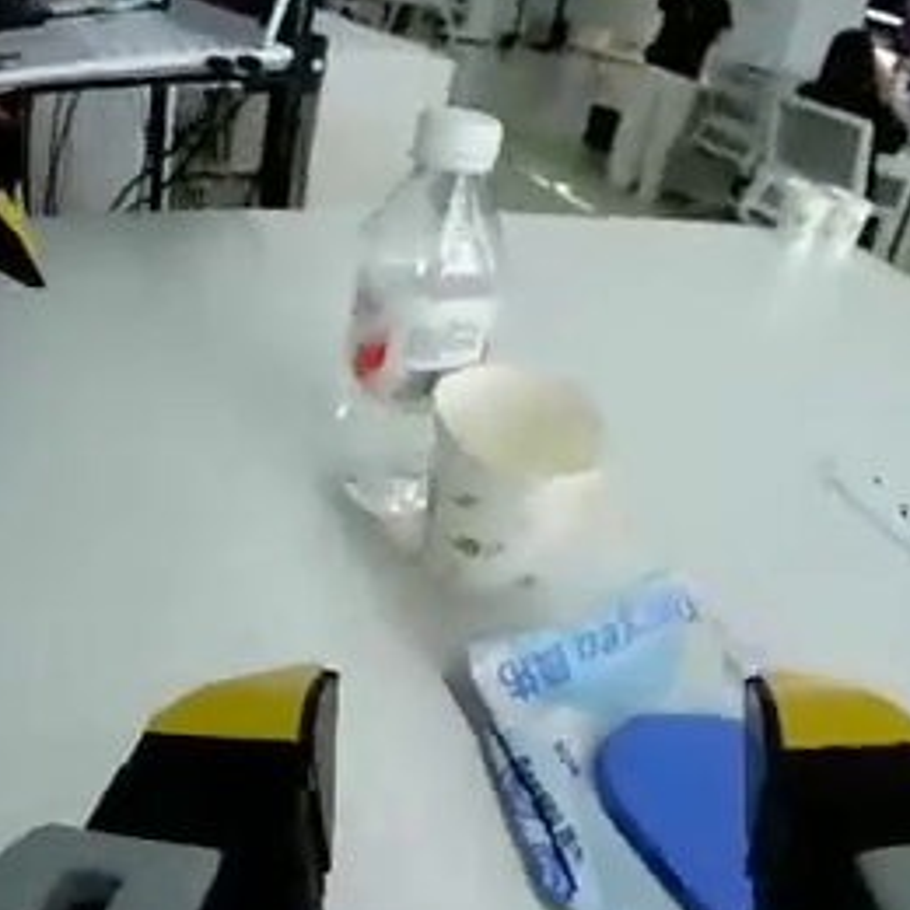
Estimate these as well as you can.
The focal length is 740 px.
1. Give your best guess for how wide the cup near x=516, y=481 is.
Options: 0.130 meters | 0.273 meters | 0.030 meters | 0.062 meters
0.062 meters
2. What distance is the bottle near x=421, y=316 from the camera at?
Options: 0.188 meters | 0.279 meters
0.279 meters
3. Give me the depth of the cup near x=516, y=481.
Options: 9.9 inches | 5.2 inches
9.9 inches
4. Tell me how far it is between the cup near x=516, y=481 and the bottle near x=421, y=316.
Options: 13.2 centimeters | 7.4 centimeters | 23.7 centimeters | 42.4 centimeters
7.4 centimeters
